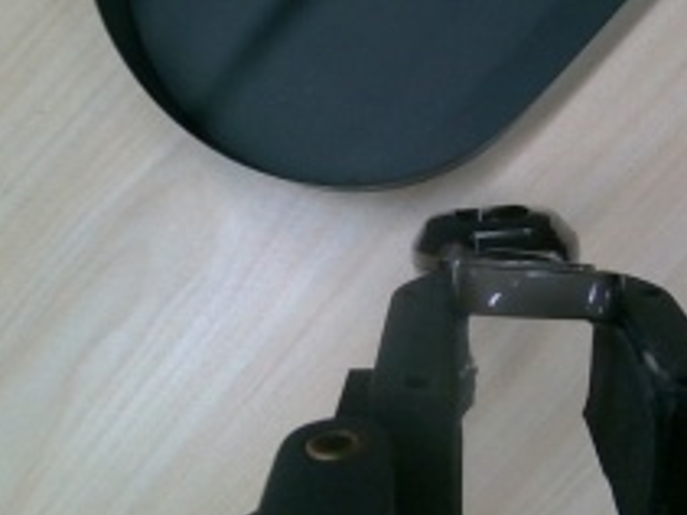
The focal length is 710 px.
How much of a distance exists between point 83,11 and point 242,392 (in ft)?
0.452

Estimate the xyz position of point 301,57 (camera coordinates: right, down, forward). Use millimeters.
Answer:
(-13, -67, 244)

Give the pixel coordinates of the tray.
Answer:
[389,44]

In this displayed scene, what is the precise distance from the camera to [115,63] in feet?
0.830

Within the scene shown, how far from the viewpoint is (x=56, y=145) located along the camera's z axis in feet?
0.840

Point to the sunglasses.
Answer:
(516, 288)

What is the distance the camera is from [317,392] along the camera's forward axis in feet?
0.811

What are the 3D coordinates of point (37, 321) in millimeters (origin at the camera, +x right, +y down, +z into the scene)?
(-102, 22, 258)

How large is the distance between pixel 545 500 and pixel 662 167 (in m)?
0.123

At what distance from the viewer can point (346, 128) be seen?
9.58 inches

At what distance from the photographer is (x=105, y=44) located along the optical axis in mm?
253

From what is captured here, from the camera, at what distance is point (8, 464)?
0.857 ft

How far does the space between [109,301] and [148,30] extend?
91 mm

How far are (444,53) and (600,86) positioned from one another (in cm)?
5.4

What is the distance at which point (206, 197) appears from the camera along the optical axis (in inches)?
9.83

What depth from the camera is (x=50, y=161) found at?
25.6 centimetres
